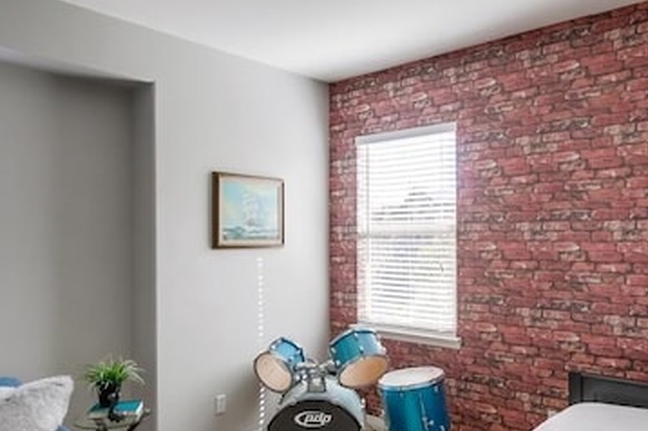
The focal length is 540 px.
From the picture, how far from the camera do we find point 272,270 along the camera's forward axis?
4.18 metres

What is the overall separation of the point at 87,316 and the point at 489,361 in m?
2.66

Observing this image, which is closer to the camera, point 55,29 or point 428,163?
point 55,29

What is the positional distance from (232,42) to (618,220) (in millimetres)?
2690

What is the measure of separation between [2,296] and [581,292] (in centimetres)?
339

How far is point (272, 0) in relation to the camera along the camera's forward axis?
310 cm

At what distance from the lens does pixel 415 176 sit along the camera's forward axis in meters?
4.15

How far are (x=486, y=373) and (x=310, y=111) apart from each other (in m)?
2.48

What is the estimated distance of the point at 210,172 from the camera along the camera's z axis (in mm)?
3820

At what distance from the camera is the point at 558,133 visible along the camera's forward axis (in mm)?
3340

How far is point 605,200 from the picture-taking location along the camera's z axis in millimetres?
3119

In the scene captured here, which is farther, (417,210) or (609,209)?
(417,210)

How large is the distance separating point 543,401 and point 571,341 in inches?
17.4

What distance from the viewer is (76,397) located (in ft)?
11.2

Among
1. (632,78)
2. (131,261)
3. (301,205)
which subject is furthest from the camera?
(301,205)

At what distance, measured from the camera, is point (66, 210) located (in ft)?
11.3

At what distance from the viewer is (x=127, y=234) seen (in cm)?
371

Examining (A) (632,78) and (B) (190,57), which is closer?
(A) (632,78)

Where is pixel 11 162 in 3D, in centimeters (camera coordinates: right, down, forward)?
(-178, -29, 325)

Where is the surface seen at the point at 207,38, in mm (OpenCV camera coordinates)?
(-752, -1144, 3696)

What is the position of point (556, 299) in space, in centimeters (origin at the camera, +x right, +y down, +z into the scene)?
(147, 53, 329)

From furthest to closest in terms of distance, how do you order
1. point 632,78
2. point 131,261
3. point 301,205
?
1. point 301,205
2. point 131,261
3. point 632,78

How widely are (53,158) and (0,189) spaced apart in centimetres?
35
